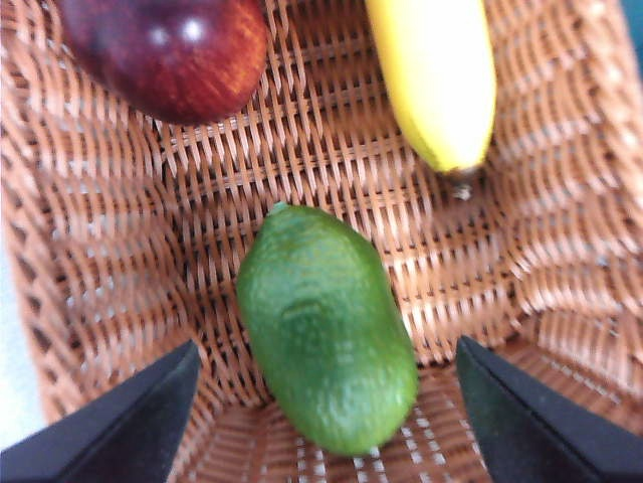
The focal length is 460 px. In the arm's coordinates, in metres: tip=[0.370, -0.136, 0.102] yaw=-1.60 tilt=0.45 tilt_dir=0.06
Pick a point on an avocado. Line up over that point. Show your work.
Avocado: pixel (324, 327)
Going straight down, the gripper lands at: (334, 344)
Error right in the picture ≈ -0.003 m
Error up in the picture ≈ 0.005 m
Picture right, in the arm's axes = (cos(yaw), sin(yaw)) = (cos(-1.60), sin(-1.60)) = (-0.029, -1.000)
Picture up, in the arm's axes = (-sin(yaw), cos(yaw)) = (1.000, -0.029)
Move = error right × picture right + error up × picture up = -0.003 × (-0.029, -1.000) + 0.005 × (1.000, -0.029) = (0.005, 0.003) m
Goal = tip + move = (0.370, -0.136) + (0.005, 0.003) = (0.375, -0.133) m
Length of the move = √(0.005² + 0.003²) = 0.006 m
Already lined up (within 0.02 m)? 0.006 < 0.02, so yes
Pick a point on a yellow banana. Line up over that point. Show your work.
Yellow banana: pixel (437, 75)
Going straight down, the gripper lands at: (334, 344)
Error right in the picture ≈ 0.034 m
Error up in the picture ≈ 0.087 m
Picture right, in the arm's axes = (cos(yaw), sin(yaw)) = (cos(-1.60), sin(-1.60)) = (-0.029, -1.000)
Picture up, in the arm's axes = (-sin(yaw), cos(yaw)) = (1.000, -0.029)
Move = error right × picture right + error up × picture up = 0.034 × (-0.029, -1.000) + 0.087 × (1.000, -0.029) = (0.086, -0.037) m
Goal = tip + move = (0.370, -0.136) + (0.086, -0.037) = (0.456, -0.173) m
Length of the move = √(0.086² + (-0.037)²) = 0.094 m
Already lined up (within 0.02 m)? 0.094 ≥ 0.02, so no
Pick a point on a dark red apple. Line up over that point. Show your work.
Dark red apple: pixel (166, 55)
Going straight down, the gripper lands at: (334, 344)
Error right in the picture ≈ -0.051 m
Error up in the picture ≈ 0.089 m
Picture right, in the arm's axes = (cos(yaw), sin(yaw)) = (cos(-1.60), sin(-1.60)) = (-0.029, -1.000)
Picture up, in the arm's axes = (-sin(yaw), cos(yaw)) = (1.000, -0.029)
Move = error right × picture right + error up × picture up = -0.051 × (-0.029, -1.000) + 0.089 × (1.000, -0.029) = (0.090, 0.048) m
Goal = tip + move = (0.370, -0.136) + (0.090, 0.048) = (0.460, -0.088) m
Length of the move = √(0.090² + 0.048²) = 0.102 m
Already lined up (within 0.02 m)? 0.102 ≥ 0.02, so no
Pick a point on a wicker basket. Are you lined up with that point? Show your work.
Wicker basket: pixel (563, 253)
Going straight down, the gripper lands at: (334, 344)
Error right in the picture ≈ 0.080 m
Error up in the picture ≈ 0.028 m
Picture right, in the arm's axes = (cos(yaw), sin(yaw)) = (cos(-1.60), sin(-1.60)) = (-0.029, -1.000)
Picture up, in the arm's axes = (-sin(yaw), cos(yaw)) = (1.000, -0.029)
Move = error right × picture right + error up × picture up = 0.080 × (-0.029, -1.000) + 0.028 × (1.000, -0.029) = (0.026, -0.081) m
Goal = tip + move = (0.370, -0.136) + (0.026, -0.081) = (0.396, -0.217) m
Length of the move = √(0.026² + (-0.081)²) = 0.085 m
Lined up (within 0.02 m)? 0.085 ≥ 0.02, so no
